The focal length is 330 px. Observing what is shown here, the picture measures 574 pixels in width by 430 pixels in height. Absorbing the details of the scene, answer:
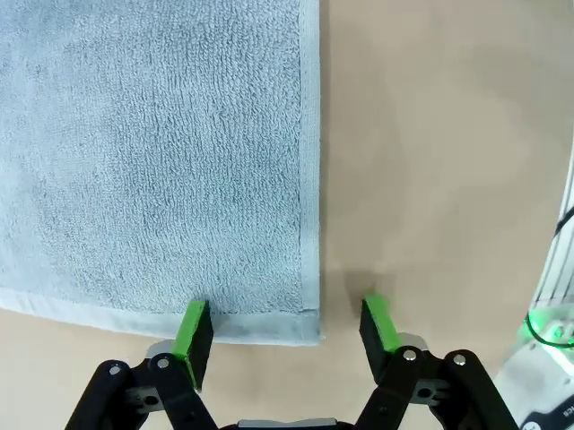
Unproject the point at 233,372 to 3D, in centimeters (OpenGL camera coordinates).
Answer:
(-2.9, -8.4, -16.5)

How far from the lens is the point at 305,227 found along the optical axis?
0.13m

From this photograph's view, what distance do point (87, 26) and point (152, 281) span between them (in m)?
0.12

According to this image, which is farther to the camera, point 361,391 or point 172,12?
point 361,391

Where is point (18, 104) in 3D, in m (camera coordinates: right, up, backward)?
(-0.131, 0.057, -0.113)

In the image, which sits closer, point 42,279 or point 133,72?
point 133,72

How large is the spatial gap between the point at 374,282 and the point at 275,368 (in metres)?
0.07

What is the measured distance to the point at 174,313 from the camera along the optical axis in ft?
0.50

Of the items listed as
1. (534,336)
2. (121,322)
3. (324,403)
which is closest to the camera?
(121,322)

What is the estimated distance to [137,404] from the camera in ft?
0.29

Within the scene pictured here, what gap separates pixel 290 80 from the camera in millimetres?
114

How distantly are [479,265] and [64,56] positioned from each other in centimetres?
21.8

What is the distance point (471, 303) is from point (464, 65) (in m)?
0.12

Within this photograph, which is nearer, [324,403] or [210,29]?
[210,29]

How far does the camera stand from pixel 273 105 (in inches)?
4.62

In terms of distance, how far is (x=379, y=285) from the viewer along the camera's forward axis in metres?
0.14

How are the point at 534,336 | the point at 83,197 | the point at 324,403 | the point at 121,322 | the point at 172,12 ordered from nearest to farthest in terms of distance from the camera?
1. the point at 172,12
2. the point at 83,197
3. the point at 121,322
4. the point at 324,403
5. the point at 534,336

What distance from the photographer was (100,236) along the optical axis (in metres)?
0.14

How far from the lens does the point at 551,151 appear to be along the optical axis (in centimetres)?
12.0

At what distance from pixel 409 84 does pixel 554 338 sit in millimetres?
413

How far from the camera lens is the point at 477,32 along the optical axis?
10.3cm

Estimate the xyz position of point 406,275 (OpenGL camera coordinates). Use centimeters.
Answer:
(5.6, -2.6, -14.3)

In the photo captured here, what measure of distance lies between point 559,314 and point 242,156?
45.9cm
